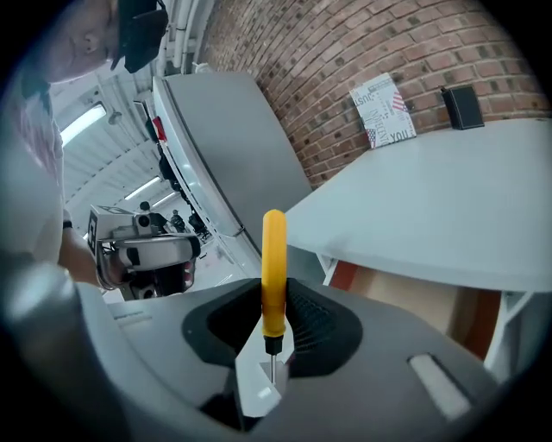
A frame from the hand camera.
Prompt: What is the true 3D distance from the point at (257, 205) to the point at (337, 110)? Use centimetres. Round it. Leave out the unit.
Response: 58

Prompt: depth of the tall grey panel at (234, 148)
Use centimetres. Round it. Leave out the unit.
Response: 51

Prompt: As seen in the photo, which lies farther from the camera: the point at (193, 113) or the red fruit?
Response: no red fruit visible

